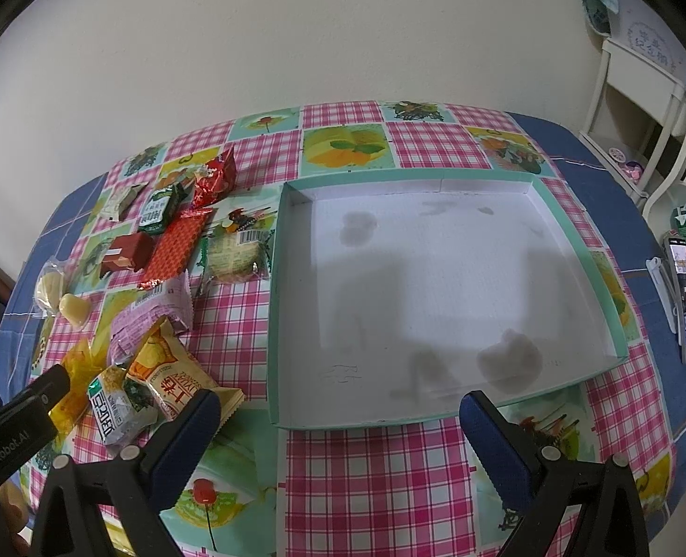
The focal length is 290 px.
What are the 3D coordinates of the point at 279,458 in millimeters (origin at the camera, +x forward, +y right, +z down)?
(166, -43, 122)

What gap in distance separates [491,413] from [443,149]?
1.171 feet

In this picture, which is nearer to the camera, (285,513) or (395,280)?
(285,513)

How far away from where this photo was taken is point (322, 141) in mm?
371

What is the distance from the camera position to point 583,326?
0.644 feet

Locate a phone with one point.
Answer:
(684, 295)

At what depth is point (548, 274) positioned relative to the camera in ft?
0.754

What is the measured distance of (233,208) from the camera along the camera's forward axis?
320 millimetres

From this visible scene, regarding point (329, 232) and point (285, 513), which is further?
point (329, 232)

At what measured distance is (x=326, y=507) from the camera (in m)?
0.142

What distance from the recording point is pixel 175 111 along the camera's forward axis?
1.347 ft

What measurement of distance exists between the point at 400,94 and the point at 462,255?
1.171ft

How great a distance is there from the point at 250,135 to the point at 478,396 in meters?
0.457

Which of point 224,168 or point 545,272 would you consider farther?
point 224,168

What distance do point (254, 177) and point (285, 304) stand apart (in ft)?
0.654

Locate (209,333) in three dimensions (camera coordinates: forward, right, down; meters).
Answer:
(0.229, -0.116, 0.046)

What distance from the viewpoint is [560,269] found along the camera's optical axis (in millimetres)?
231

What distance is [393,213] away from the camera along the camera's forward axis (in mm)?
284

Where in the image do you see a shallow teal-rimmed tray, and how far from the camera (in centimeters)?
(281, 304), 23.1 centimeters
